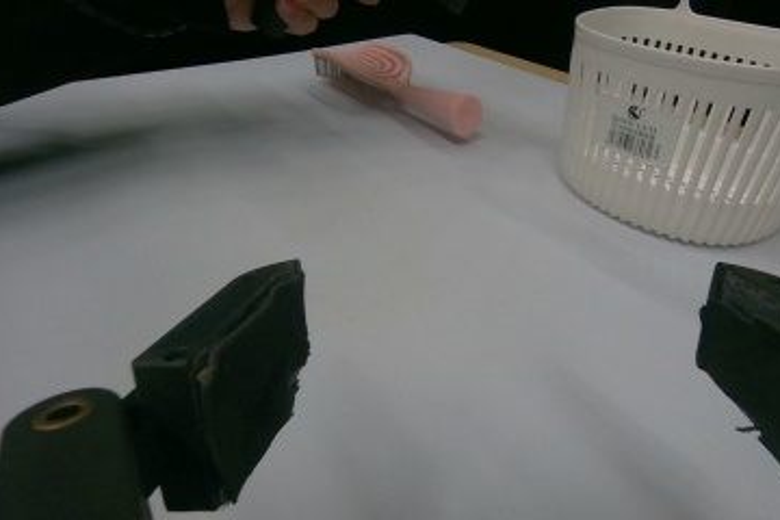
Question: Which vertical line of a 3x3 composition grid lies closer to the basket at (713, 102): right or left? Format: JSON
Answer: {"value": "right"}

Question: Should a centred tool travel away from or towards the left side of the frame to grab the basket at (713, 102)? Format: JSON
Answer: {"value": "away from"}

